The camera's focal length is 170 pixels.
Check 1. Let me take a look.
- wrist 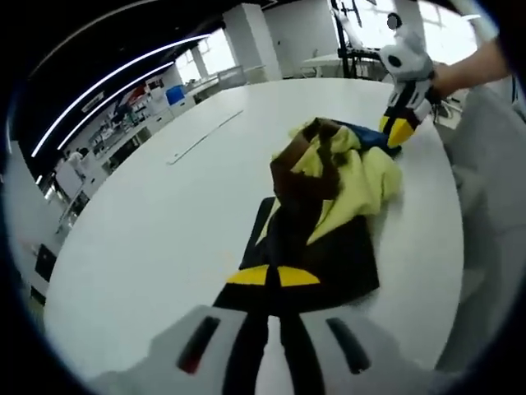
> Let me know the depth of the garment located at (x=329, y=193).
Roughly 151mm from the viewpoint.
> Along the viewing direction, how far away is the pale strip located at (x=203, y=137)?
Depth: 456mm.
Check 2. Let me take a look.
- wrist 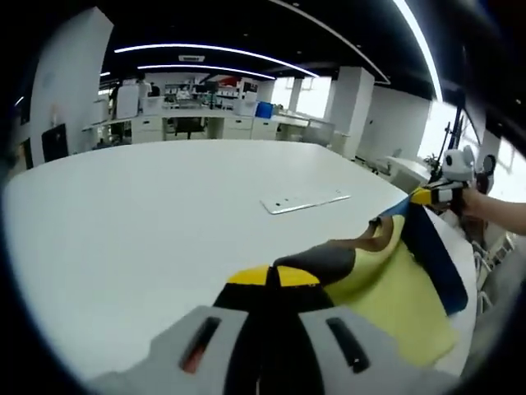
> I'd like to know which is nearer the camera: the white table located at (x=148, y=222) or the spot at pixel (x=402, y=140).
The white table located at (x=148, y=222) is closer.
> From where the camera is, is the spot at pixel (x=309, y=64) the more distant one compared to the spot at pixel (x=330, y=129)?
yes
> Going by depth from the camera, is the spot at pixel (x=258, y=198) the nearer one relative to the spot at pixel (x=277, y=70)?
yes
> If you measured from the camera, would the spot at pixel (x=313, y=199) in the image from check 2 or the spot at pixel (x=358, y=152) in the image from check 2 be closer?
Pretty sure it's the spot at pixel (x=313, y=199) in the image from check 2.
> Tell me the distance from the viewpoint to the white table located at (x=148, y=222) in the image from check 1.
259mm.
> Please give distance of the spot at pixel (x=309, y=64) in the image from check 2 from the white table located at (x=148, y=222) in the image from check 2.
It comes to 6125mm.
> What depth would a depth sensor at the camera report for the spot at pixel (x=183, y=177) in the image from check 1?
Roughly 326mm from the viewpoint.
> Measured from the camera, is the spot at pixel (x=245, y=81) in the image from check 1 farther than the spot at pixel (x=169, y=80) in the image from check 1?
no
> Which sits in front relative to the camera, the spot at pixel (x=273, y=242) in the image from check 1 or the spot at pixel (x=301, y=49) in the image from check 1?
The spot at pixel (x=273, y=242) in the image from check 1, by the look of it.
